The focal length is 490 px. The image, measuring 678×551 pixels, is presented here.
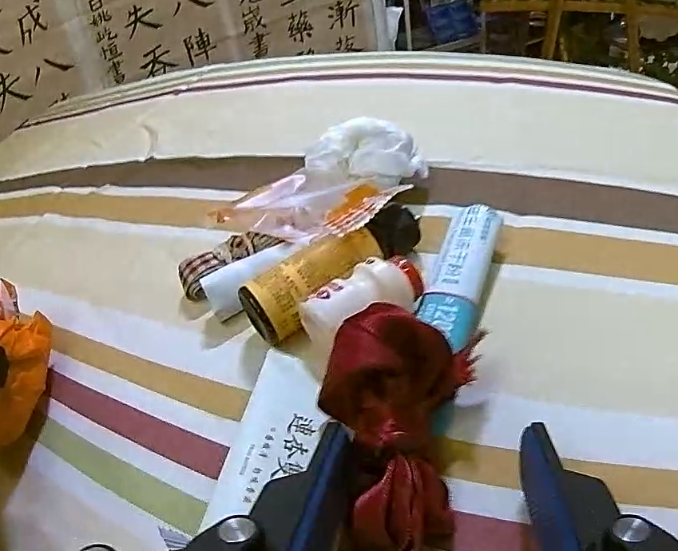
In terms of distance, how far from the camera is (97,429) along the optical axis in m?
0.164

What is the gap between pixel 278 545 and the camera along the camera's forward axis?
0.243 ft

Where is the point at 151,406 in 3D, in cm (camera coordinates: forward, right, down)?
(16.6, -7.0, 4.5)

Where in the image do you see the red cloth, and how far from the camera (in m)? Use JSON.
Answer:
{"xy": [392, 415], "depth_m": 0.119}

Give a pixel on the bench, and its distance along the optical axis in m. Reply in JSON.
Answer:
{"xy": [596, 311], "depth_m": 0.151}

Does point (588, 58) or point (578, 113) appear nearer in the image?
point (578, 113)

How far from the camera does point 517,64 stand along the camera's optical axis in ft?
1.067

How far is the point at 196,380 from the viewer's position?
17.0 cm

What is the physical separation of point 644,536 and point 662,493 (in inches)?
2.16

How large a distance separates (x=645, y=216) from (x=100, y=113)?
19.18 inches

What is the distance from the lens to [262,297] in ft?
0.528

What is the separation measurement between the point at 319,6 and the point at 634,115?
874 mm

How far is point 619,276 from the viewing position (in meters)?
0.160

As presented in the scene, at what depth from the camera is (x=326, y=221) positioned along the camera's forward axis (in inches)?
6.90

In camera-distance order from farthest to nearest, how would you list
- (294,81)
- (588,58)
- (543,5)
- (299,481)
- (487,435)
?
(588,58) > (543,5) > (294,81) > (487,435) > (299,481)

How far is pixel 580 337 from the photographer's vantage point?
0.475 feet

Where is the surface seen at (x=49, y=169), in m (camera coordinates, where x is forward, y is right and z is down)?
(0.372, -0.258, -0.095)

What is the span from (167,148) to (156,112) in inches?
3.81

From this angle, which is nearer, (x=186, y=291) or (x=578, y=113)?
(x=186, y=291)
